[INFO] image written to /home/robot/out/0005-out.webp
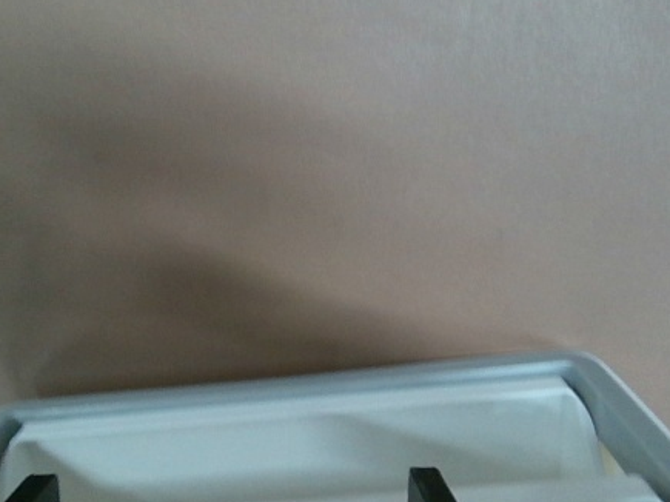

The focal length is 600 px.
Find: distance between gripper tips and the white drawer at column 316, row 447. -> 10.6cm
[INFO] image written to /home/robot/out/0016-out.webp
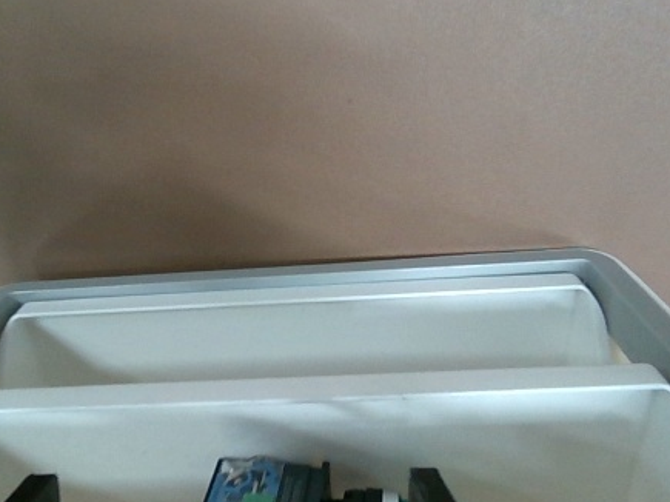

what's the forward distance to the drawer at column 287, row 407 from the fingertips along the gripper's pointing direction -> 3.4cm
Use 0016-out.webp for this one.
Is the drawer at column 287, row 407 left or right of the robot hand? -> Right
